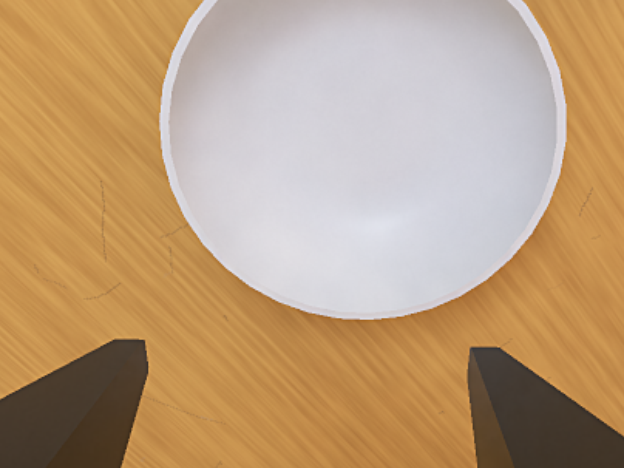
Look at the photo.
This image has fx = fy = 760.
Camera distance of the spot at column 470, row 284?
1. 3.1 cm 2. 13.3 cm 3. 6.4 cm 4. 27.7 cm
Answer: 4
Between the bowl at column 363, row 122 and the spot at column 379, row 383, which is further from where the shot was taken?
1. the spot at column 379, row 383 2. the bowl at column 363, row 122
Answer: 1
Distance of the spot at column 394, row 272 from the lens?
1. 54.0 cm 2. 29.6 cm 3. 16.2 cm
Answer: 2
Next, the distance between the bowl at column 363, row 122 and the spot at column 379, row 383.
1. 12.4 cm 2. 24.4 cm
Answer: 1
